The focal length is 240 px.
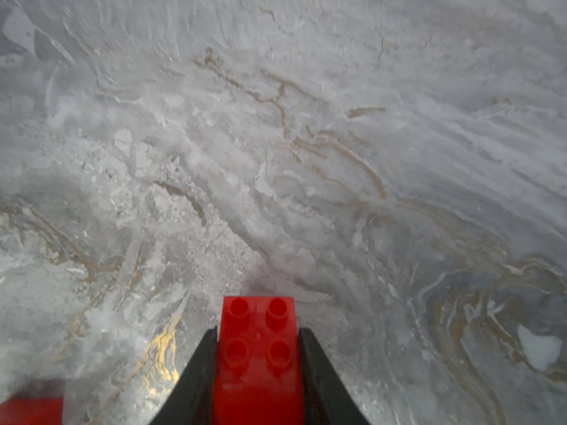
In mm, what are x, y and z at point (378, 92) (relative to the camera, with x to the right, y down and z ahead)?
(58, -70, 153)

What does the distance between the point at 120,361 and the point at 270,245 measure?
100 mm

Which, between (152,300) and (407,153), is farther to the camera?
(407,153)

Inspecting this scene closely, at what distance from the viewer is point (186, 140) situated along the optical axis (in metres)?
0.140

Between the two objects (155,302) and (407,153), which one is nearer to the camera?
(155,302)

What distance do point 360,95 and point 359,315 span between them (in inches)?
4.79

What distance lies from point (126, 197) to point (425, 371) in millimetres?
187

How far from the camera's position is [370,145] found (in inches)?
5.84

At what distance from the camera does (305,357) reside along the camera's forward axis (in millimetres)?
82

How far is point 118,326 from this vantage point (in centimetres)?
12.4

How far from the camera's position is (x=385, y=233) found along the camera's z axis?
0.465 ft

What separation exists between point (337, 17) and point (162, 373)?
22.6 cm

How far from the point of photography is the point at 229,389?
0.260 ft

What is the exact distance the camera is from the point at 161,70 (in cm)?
14.5

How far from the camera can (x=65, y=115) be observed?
0.136 metres

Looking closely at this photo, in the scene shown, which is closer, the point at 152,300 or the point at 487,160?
the point at 152,300

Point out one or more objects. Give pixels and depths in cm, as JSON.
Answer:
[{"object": "red lego brick", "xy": [258, 353], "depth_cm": 8.6}]

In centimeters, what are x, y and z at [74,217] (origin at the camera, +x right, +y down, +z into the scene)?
(-12.4, 0.3, 12.9)
